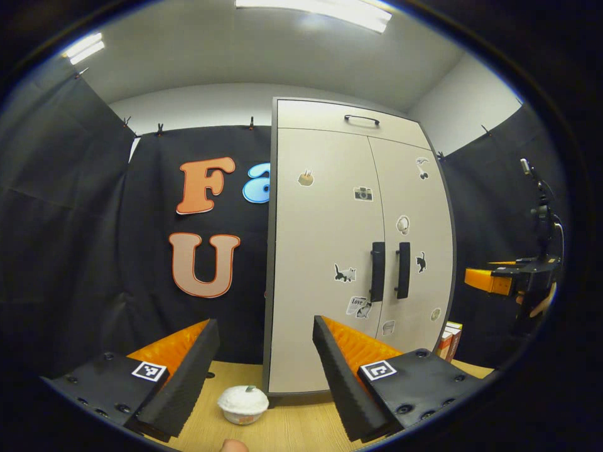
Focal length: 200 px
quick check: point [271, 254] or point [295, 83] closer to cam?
Point [271, 254]
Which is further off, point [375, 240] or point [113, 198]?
Point [113, 198]
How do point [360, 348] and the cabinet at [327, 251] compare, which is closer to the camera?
Point [360, 348]
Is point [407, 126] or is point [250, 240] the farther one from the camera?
Point [250, 240]
